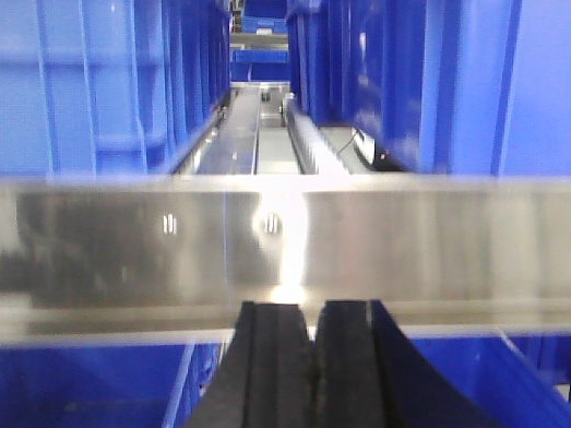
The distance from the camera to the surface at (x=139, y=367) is 93.9 cm.
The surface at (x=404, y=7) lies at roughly 38.3 cm from the camera.
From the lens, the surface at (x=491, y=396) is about 89.0 cm away.
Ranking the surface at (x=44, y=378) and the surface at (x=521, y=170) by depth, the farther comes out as the surface at (x=44, y=378).
